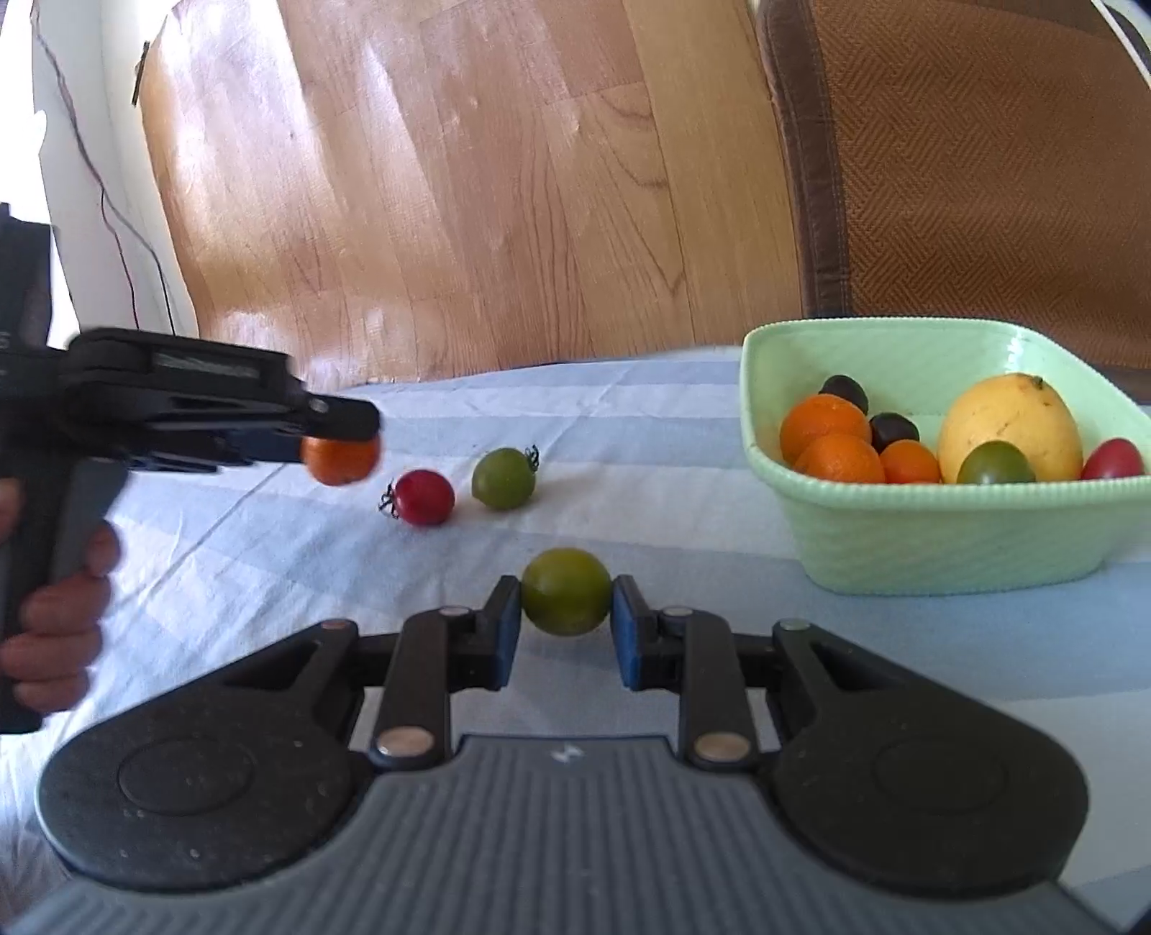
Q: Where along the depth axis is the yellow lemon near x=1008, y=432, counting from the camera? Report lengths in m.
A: 0.131m.
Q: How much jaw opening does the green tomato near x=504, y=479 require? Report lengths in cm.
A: 3.1cm.
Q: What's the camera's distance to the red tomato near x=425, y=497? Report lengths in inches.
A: 9.5in.
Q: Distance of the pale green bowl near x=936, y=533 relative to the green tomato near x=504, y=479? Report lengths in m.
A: 0.179m.
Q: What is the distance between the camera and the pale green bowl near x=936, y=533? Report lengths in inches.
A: 4.9in.
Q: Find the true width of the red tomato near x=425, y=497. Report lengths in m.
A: 0.029m.
